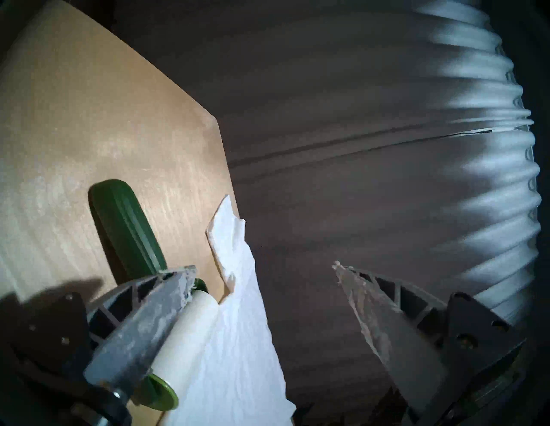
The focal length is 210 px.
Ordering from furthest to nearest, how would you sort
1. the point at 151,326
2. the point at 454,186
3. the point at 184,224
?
the point at 454,186
the point at 184,224
the point at 151,326

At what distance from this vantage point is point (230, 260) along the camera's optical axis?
1.262 ft

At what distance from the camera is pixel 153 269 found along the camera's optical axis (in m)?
0.140

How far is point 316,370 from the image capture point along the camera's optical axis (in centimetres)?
123.0

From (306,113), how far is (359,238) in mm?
709

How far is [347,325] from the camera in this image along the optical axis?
1.176 m

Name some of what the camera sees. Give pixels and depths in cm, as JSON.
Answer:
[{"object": "handle", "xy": [125, 228], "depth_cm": 13.3}]

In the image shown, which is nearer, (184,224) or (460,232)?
(184,224)

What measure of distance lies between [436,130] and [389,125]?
0.930 ft

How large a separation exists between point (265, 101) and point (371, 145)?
582 mm

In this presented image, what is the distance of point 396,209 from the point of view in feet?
3.517

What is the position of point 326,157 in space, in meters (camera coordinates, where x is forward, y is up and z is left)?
(1.051, 0.276, -0.278)

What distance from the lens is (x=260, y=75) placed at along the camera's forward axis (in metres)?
0.996

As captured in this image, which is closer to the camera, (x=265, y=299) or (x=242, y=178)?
(x=242, y=178)

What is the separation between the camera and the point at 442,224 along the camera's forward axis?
42.35 inches

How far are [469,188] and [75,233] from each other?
1590 millimetres

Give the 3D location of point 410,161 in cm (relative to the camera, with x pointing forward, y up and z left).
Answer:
(103.4, 26.8, -73.2)

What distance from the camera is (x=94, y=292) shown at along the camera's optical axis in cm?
11.9
